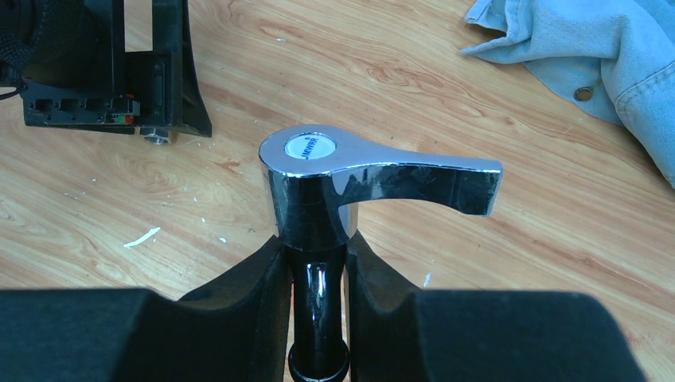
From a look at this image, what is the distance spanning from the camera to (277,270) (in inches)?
3.84

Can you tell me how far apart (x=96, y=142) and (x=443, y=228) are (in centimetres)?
34.3

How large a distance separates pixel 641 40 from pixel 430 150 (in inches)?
7.99

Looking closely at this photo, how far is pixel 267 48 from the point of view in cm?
36.2

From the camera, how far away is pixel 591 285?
0.328 m

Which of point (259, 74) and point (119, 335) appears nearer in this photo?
point (119, 335)

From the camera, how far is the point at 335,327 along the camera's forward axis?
11.6 centimetres

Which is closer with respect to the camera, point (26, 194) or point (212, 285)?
point (212, 285)

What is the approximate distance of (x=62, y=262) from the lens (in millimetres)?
296

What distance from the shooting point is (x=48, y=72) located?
0.633 feet

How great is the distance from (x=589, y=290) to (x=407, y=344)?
14.94 inches

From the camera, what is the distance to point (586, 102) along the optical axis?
1.208 feet

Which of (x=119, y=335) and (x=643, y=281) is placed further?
(x=643, y=281)

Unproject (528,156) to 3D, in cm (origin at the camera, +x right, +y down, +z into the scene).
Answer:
(20.3, -3.4, 35.6)

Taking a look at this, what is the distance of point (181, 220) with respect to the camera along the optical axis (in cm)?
31.3

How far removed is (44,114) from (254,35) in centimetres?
20.9

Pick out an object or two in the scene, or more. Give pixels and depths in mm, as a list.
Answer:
- shiny chrome tap (319, 187): 94 mm

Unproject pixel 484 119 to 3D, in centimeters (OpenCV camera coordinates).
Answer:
(15.9, -7.4, 36.2)
